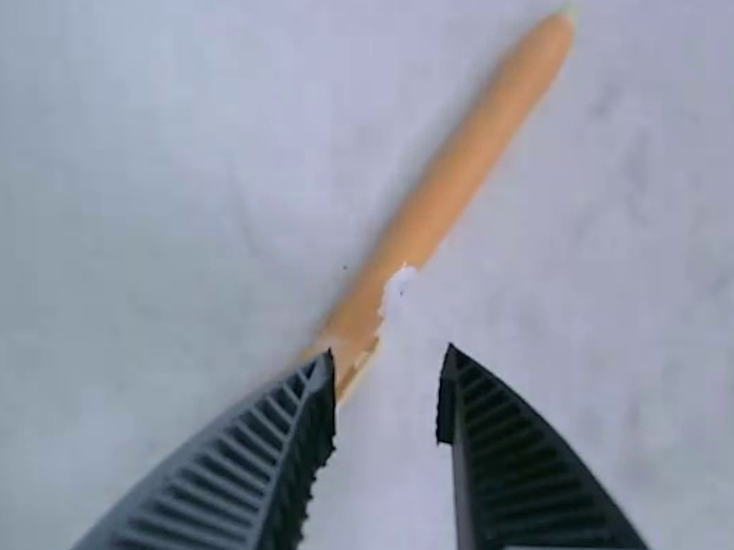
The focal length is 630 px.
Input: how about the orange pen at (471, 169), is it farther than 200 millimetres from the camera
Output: no
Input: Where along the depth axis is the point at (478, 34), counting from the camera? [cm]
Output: 14.4 centimetres
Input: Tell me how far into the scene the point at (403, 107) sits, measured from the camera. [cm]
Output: 14.6 centimetres
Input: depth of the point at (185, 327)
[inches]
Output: 6.0 inches
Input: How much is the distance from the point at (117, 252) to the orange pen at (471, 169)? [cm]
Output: 8.5 centimetres
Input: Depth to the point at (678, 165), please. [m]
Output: 0.140 metres
